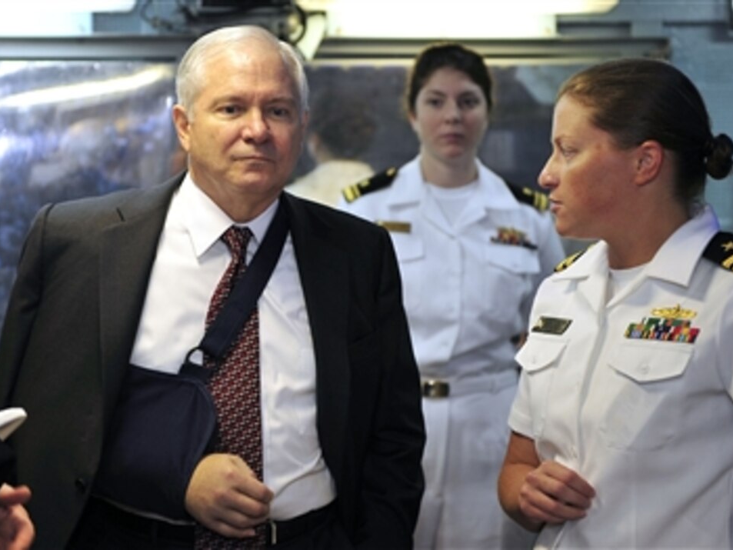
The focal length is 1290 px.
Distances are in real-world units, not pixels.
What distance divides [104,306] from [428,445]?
165 cm

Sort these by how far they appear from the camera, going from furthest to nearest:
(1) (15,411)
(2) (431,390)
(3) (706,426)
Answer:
(2) (431,390) > (3) (706,426) > (1) (15,411)

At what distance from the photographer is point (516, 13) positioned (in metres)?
4.49

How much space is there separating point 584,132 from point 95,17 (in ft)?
7.97

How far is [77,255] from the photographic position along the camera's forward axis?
8.80 ft

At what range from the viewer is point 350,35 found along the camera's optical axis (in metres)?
4.44

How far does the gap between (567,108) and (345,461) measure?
84 cm

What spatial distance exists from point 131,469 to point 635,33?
2764 mm

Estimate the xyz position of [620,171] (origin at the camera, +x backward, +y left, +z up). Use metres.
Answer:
(-2.50, -0.49, 0.20)

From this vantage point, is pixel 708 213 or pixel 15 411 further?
pixel 708 213

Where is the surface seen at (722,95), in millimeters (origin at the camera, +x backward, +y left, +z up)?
(-4621, -1277, 645)

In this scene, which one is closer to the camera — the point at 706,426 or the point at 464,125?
the point at 706,426

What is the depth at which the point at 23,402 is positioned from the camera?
8.75 feet

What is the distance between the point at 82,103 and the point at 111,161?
0.72 feet

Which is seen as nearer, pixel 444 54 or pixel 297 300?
pixel 297 300

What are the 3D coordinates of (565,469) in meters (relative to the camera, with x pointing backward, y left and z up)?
(-2.42, -0.37, -0.36)

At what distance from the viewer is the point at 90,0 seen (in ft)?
14.5

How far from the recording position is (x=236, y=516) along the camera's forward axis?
2414 millimetres

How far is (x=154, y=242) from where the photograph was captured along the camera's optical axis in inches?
105

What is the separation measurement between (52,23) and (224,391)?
228 centimetres

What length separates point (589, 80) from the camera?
2.55 m

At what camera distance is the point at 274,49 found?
2.70m

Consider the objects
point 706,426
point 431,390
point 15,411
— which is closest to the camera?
point 15,411
